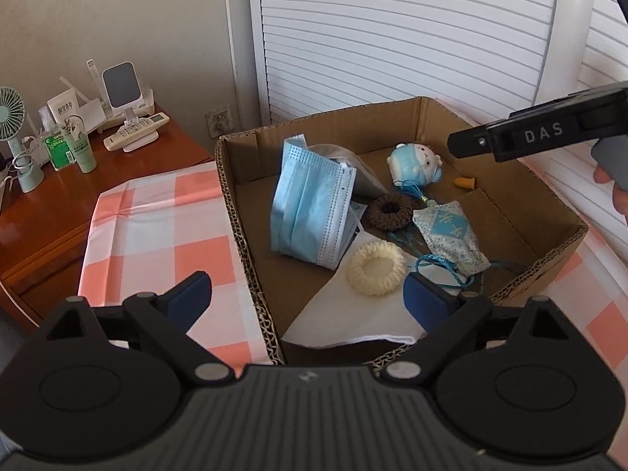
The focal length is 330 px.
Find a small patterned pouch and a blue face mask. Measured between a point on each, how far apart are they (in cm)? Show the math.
Small patterned pouch: at (451, 240), depth ≈ 24.0 cm
Blue face mask: at (307, 207), depth ≈ 25.3 cm
Gap across the image ≈ 11.8 cm
Depth gap = 25.3 - 24.0 = 1.3 cm
Distance = sqrt(gap across the image^2 + depth gap^2) = sqrt(11.8^2 + 1.3^2) = 11.9 cm
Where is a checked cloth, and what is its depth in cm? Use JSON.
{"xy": [154, 237], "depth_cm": 30.5}
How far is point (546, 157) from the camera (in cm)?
37.2
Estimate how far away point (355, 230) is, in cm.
26.7
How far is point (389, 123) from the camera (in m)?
0.369
